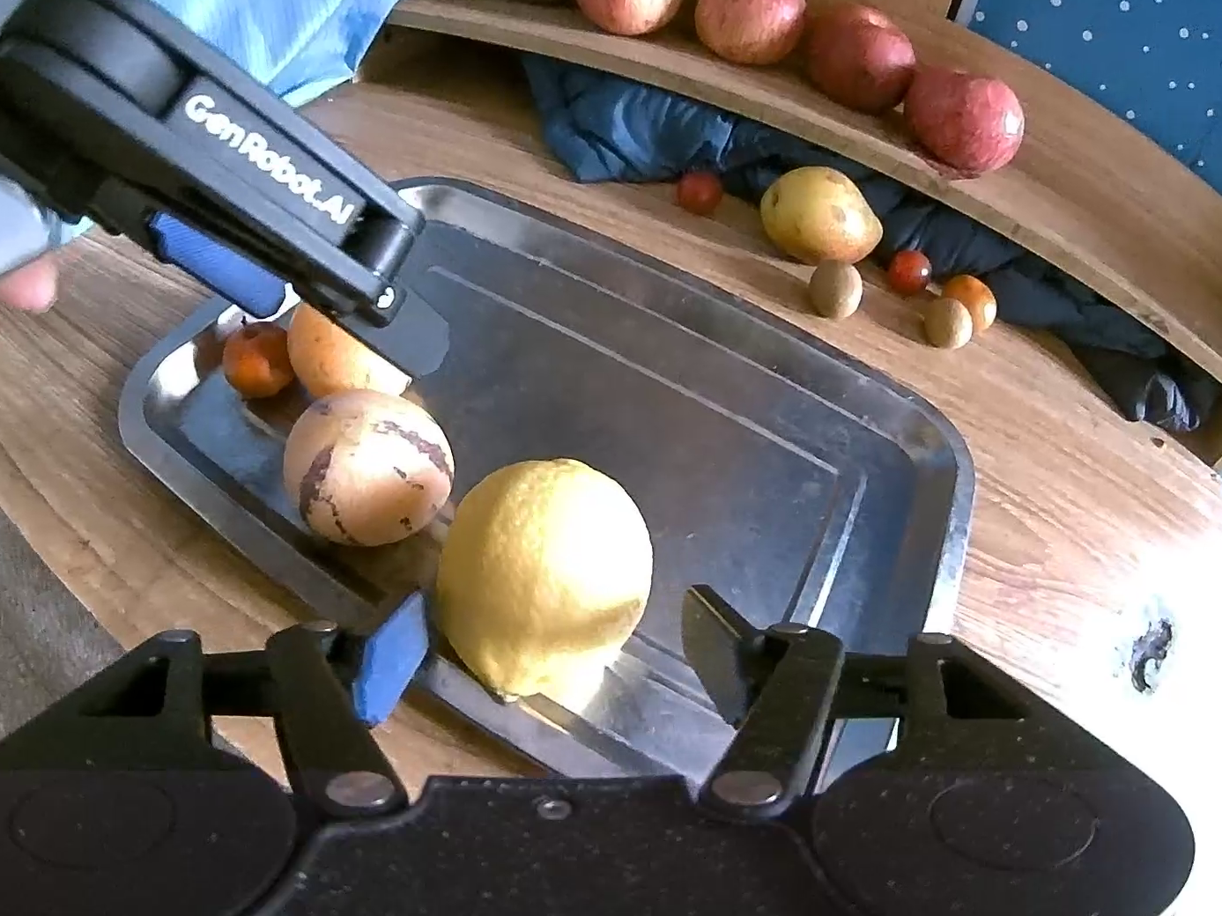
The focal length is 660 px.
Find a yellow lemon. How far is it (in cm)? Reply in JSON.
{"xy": [549, 558], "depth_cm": 15.2}
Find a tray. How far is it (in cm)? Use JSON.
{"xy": [789, 479], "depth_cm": 23.6}
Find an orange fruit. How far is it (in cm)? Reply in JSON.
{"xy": [329, 360], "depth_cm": 20.9}
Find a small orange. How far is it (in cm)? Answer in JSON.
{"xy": [966, 288], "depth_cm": 29.8}
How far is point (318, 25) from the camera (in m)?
0.328
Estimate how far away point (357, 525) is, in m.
0.182
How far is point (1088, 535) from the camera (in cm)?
23.1
